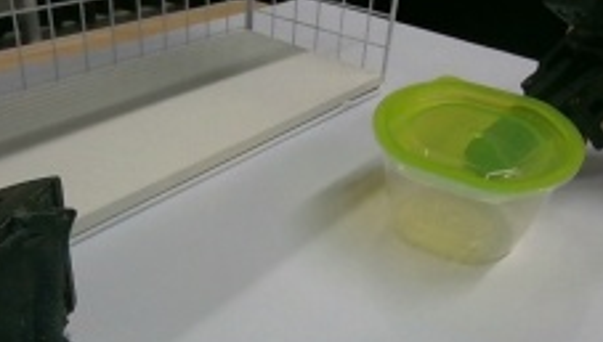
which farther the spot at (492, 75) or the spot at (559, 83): spot at (492, 75)
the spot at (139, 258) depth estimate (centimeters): 28.2
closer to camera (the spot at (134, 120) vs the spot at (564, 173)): spot at (564, 173)
